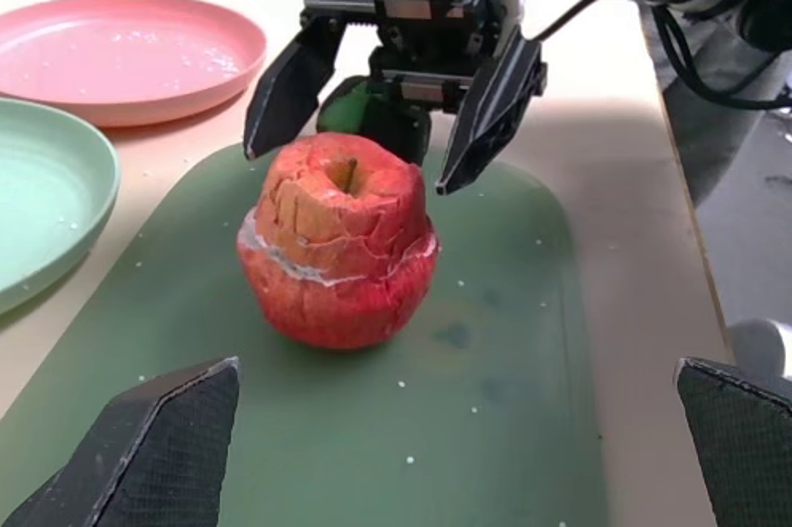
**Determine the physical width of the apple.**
roughly 6.7 centimeters

